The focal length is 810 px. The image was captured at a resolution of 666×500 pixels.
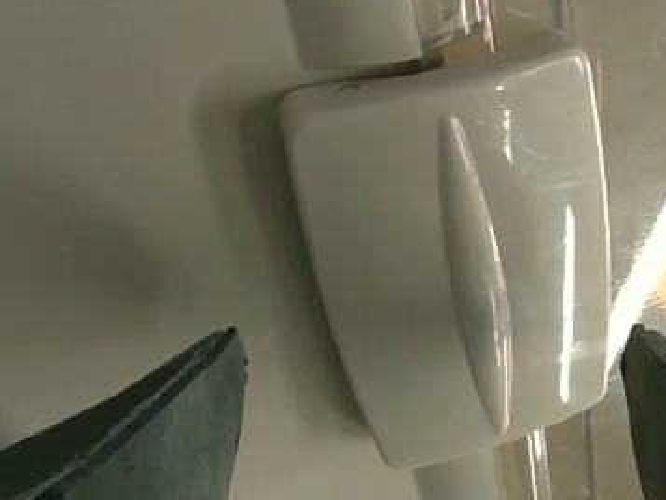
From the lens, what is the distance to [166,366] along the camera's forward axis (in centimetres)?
12.5

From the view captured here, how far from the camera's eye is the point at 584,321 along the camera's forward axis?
0.152 metres

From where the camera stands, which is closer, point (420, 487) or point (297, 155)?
point (297, 155)

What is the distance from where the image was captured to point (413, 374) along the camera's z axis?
0.153 metres

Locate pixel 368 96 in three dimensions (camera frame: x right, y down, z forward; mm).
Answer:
(6, -25, 130)

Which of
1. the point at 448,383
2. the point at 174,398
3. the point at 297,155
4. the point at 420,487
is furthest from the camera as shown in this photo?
the point at 420,487

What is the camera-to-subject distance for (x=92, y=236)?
0.489 ft

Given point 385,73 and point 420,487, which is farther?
point 420,487

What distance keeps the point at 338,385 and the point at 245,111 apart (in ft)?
0.211

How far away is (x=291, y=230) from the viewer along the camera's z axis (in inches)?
6.04

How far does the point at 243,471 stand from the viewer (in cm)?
18.0

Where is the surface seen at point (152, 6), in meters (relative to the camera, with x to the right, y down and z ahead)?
(-0.028, -0.038, 0.131)

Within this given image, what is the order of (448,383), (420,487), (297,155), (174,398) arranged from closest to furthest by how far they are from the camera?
(174,398)
(297,155)
(448,383)
(420,487)

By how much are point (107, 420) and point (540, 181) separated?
78 mm

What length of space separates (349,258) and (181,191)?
3.2 centimetres

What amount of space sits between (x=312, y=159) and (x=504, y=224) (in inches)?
1.38

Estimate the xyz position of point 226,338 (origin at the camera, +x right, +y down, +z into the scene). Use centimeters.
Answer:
(-1.7, 1.5, 14.1)

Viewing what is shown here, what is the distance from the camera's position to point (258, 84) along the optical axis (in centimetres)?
13.8

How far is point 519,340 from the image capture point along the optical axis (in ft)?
0.494

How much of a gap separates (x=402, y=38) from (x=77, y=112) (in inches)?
2.13

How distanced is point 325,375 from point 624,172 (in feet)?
0.246

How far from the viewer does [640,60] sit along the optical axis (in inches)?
5.80

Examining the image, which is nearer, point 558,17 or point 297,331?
point 558,17
